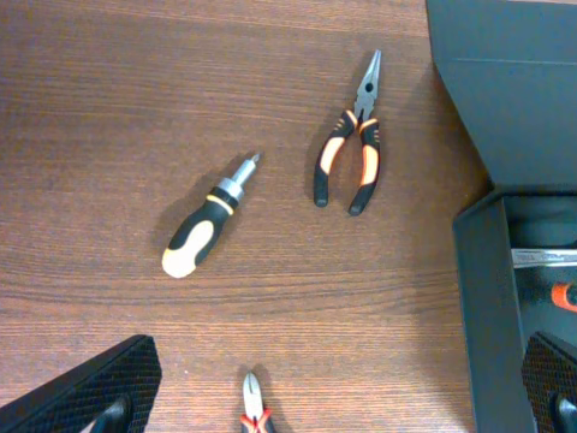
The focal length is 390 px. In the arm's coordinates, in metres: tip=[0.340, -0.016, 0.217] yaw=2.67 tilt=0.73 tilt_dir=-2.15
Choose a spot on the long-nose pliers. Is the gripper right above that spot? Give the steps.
Long-nose pliers: at (370, 153)
Where the gripper would land: (312, 335)
Error right in the image ≈ 0.045 m
Error up in the image ≈ 0.151 m
Image right, in the arm's axes = (cos(yaw), sin(yaw)) = (cos(2.67), sin(2.67)) = (-0.891, 0.454)
Image up, in the arm's axes = (-sin(yaw), cos(yaw)) = (-0.454, -0.891)
Move = error right × image right + error up × image up = 0.045 × (-0.891, 0.454) + 0.151 × (-0.454, -0.891) = (-0.109, -0.114) m
Goal = tip + move = (0.340, -0.016) + (-0.109, -0.114) = (0.231, -0.130) m
Length of the move = √((-0.109)² + (-0.114)²) = 0.158 m
Lined up (within 0.02 m)? 0.158 ≥ 0.02, so no
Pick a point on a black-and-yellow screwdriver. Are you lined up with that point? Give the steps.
Black-and-yellow screwdriver: at (204, 219)
Where the gripper would land: (312, 335)
Error right in the image ≈ -0.084 m
Error up in the image ≈ 0.084 m
Image right, in the arm's axes = (cos(yaw), sin(yaw)) = (cos(2.67), sin(2.67)) = (-0.891, 0.454)
Image up, in the arm's axes = (-sin(yaw), cos(yaw)) = (-0.454, -0.891)
Move = error right × image right + error up × image up = -0.084 × (-0.891, 0.454) + 0.084 × (-0.454, -0.891) = (0.037, -0.113) m
Goal = tip + move = (0.340, -0.016) + (0.037, -0.113) = (0.377, -0.129) m
Length of the move = √(0.037² + (-0.113)²) = 0.119 m
Lined up (within 0.02 m)? 0.119 ≥ 0.02, so no
